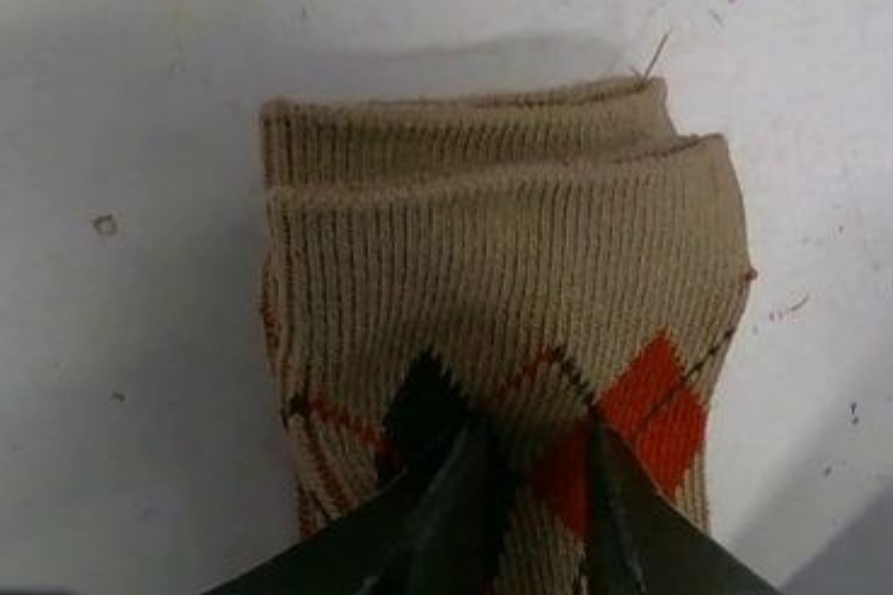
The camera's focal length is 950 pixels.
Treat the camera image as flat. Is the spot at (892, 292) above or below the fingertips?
above
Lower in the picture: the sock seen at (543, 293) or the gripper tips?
the gripper tips
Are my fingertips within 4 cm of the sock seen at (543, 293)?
yes
